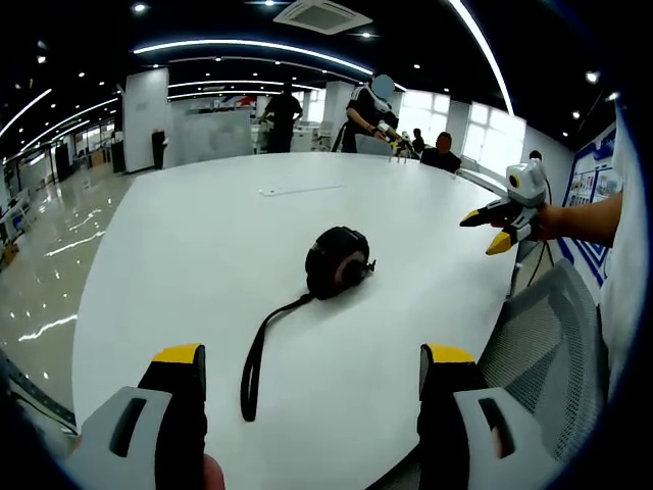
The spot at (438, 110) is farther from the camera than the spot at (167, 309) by 4.211m.
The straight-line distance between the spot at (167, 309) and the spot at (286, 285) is 0.169m.
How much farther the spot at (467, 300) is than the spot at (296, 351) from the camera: 0.088m.
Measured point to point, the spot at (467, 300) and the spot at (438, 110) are 6.407m apart.
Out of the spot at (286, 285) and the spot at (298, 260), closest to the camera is the spot at (286, 285).
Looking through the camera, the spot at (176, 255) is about 0.308m away.
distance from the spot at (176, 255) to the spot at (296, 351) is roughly 0.261m
